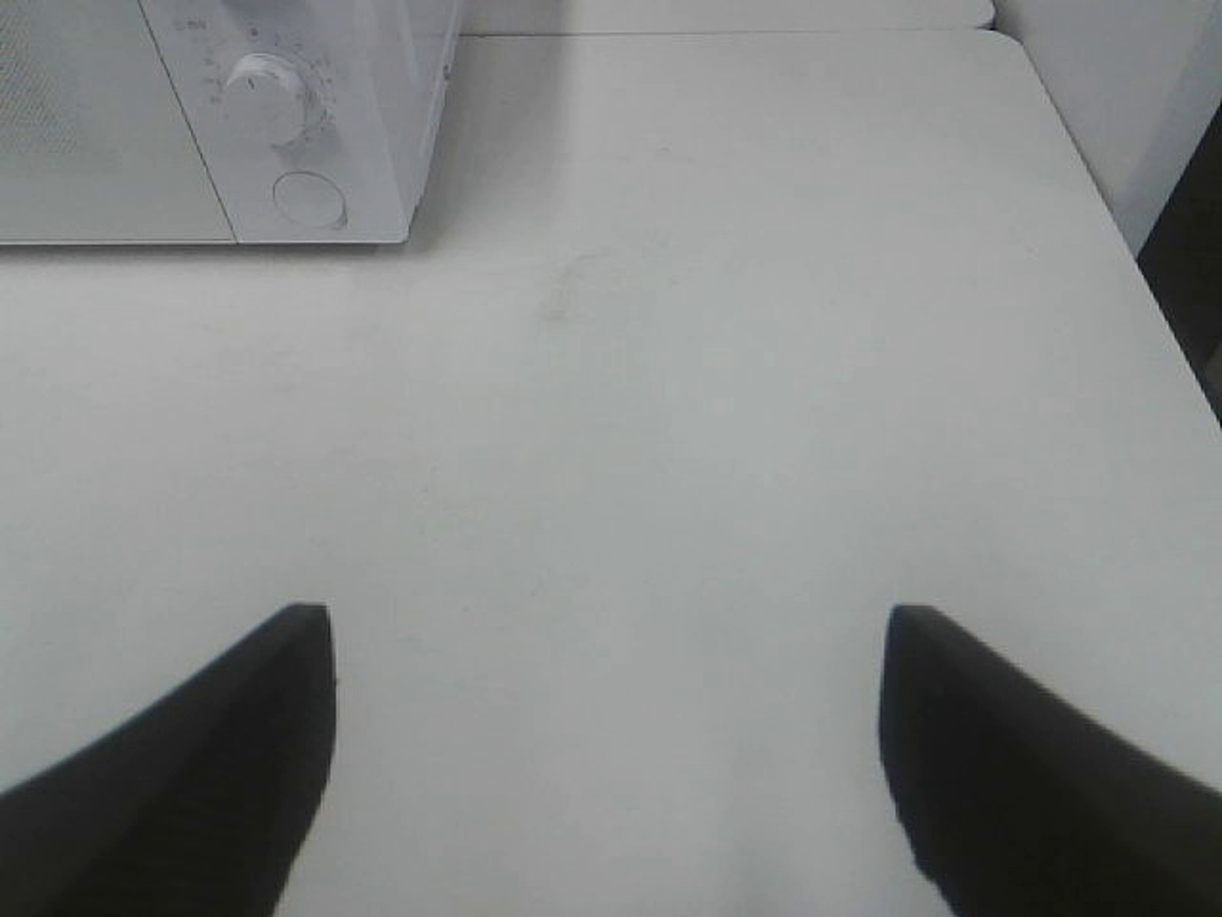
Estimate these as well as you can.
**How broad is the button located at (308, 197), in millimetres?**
36 mm

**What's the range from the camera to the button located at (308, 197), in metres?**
It's about 0.493 m away.

